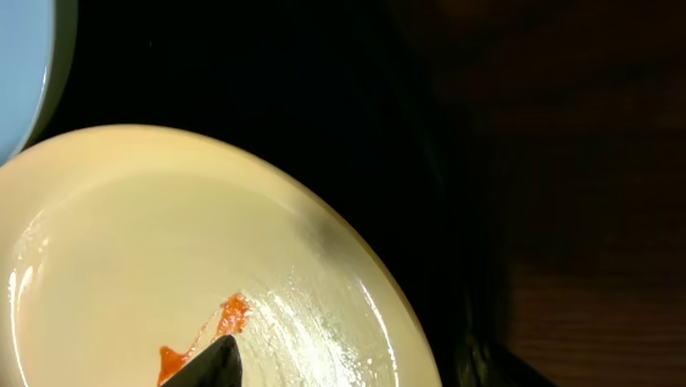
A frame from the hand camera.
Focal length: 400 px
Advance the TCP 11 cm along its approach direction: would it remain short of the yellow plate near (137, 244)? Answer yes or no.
no
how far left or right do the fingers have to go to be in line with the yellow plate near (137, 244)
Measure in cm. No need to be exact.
left by 7
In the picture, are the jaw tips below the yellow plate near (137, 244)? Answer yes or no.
yes
